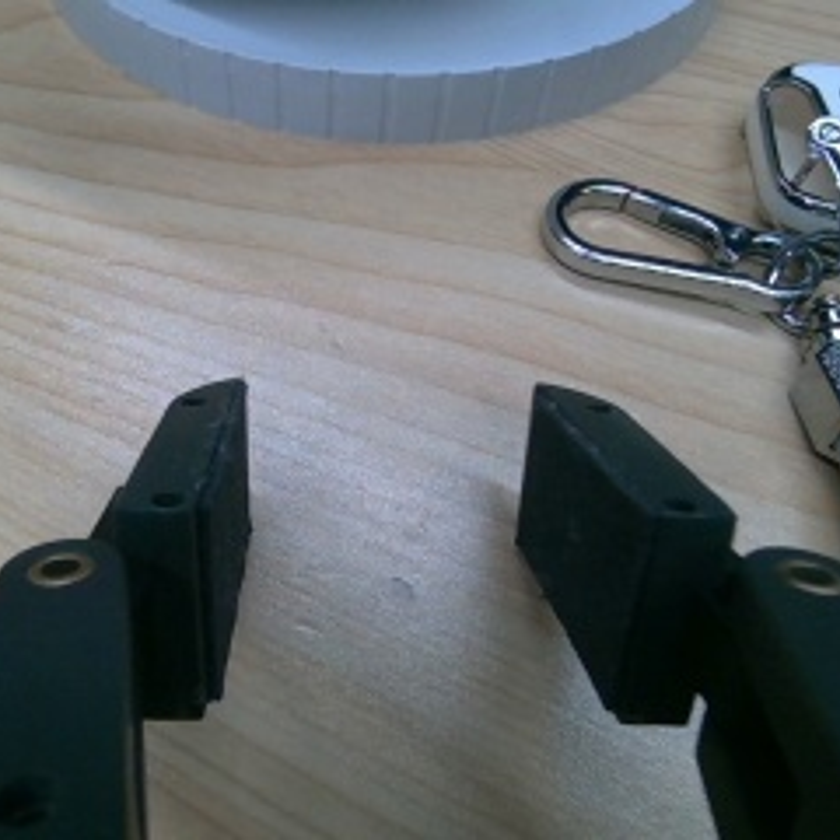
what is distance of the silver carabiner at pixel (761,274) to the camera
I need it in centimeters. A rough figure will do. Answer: 13cm
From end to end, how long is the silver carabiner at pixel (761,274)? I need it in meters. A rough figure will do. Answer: 0.05m
